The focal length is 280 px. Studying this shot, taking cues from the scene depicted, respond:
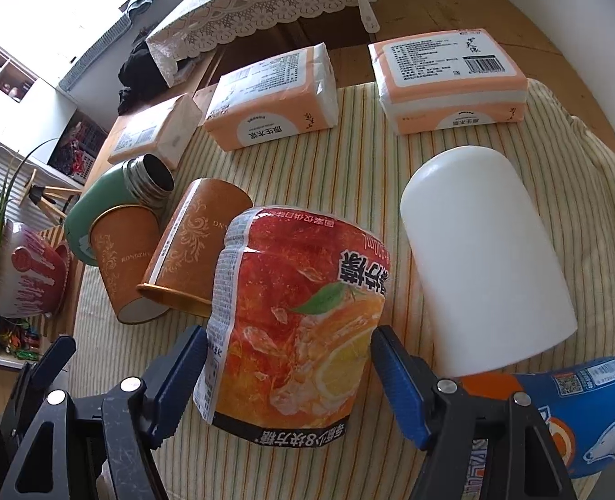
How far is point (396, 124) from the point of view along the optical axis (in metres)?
0.186

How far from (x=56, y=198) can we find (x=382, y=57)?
8.009 ft

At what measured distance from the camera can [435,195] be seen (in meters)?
0.113

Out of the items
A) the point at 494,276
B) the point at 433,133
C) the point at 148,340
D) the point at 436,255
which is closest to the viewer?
the point at 494,276

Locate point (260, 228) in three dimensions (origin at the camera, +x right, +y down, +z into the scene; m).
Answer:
(-0.018, -0.008, 0.108)

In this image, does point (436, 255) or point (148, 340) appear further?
point (148, 340)

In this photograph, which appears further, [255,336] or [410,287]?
[410,287]

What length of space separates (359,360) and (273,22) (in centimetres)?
91.5

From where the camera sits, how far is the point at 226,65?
1020 millimetres

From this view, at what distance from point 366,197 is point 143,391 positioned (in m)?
0.176

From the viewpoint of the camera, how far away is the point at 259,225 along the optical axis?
109 millimetres

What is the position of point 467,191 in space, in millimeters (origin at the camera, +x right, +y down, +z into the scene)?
(68, -25, 104)

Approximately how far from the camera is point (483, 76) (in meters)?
0.135

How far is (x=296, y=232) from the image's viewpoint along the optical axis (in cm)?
10.6

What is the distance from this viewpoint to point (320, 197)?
206 millimetres

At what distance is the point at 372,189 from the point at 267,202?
0.272 ft

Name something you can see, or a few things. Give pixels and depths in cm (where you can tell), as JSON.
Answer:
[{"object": "white cup", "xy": [486, 267], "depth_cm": 9.3}, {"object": "orange drink bottle", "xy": [300, 326], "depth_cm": 9.9}, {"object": "blue-labelled bottle", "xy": [577, 417]}, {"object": "potted plant", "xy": [27, 276]}]

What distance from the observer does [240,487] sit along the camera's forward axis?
14.8cm
